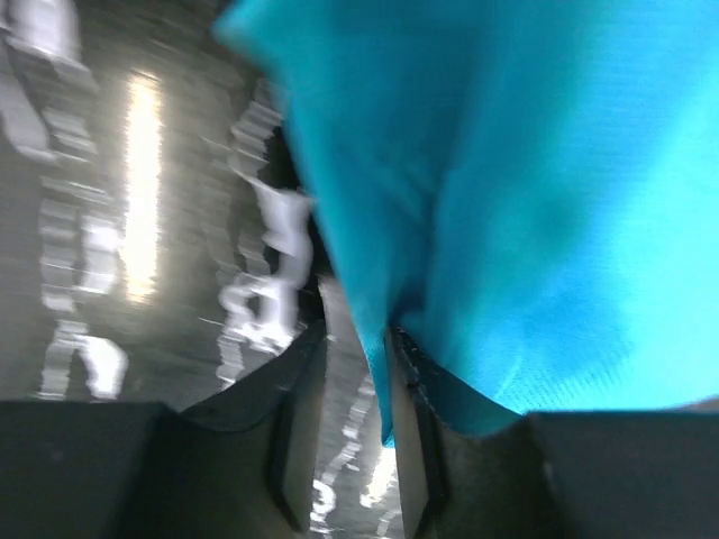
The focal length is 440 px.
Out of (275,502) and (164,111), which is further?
(164,111)

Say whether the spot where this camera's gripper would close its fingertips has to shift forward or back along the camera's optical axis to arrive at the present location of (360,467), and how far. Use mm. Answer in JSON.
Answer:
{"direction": "forward", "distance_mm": 44}

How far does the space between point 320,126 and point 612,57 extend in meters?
0.075

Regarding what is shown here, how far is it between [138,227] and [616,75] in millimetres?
133

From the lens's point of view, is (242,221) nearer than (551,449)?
No

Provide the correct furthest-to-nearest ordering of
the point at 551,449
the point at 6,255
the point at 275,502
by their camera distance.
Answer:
the point at 6,255 > the point at 275,502 > the point at 551,449

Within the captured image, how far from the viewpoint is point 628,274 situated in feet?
0.454

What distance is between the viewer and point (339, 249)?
0.129 metres

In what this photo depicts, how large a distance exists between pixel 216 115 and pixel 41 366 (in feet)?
0.331

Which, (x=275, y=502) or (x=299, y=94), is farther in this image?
(x=299, y=94)

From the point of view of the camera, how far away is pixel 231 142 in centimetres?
11.3

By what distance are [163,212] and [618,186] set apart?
0.129m

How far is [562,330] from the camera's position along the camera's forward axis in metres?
0.146

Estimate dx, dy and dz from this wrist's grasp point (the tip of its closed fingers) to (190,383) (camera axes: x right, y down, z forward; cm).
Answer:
(-5.8, 1.9, 0.3)

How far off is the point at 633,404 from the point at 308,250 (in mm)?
131

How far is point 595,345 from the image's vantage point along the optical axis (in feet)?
0.487

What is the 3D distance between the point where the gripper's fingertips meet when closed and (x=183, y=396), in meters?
0.067

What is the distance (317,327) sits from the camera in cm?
13.2

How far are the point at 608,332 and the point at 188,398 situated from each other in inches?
5.83

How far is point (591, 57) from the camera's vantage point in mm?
108

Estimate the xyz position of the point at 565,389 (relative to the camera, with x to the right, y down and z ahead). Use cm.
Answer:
(7.1, 4.0, 15.2)

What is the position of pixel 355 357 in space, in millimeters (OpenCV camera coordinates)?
(-2, 30, 159)

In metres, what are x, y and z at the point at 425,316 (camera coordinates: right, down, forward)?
(0.021, 0.014, 0.141)

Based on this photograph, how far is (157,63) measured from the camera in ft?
0.333

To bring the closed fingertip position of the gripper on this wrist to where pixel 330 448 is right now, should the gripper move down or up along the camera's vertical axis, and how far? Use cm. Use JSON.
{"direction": "down", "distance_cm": 5.4}

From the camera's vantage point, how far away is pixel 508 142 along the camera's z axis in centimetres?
11.8

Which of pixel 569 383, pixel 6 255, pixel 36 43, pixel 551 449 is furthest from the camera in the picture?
pixel 569 383
